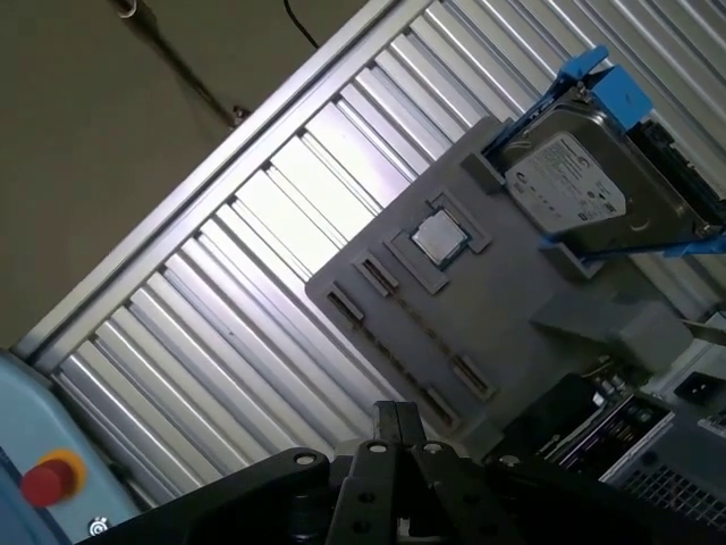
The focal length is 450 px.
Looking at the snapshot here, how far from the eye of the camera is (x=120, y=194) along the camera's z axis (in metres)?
1.04

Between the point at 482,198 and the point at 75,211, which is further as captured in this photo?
the point at 75,211

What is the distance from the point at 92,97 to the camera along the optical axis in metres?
1.04

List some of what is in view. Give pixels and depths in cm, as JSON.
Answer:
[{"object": "small square processor chip", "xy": [437, 237], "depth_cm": 34.5}, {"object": "red button", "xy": [45, 478], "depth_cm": 30.4}, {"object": "striped dark stick", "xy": [590, 424], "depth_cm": 28.7}]

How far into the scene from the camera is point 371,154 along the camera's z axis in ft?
1.19

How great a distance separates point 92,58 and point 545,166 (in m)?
1.15

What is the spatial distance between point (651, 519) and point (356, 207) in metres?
0.30

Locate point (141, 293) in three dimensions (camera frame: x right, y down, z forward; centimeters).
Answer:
(-18.0, 1.3, 36.2)

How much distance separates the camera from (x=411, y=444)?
0.408 feet

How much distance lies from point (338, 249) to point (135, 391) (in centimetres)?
20.2

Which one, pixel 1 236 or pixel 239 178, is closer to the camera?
pixel 239 178

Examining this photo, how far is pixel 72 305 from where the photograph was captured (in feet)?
1.18

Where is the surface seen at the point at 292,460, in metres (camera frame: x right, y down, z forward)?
(-0.017, 0.043, 0.105)

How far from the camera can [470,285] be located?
1.170 feet

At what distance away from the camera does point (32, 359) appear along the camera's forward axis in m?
0.36

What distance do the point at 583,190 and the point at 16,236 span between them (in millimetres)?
1231

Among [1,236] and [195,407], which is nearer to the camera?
[195,407]

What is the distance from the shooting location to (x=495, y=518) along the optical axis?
3.13 inches
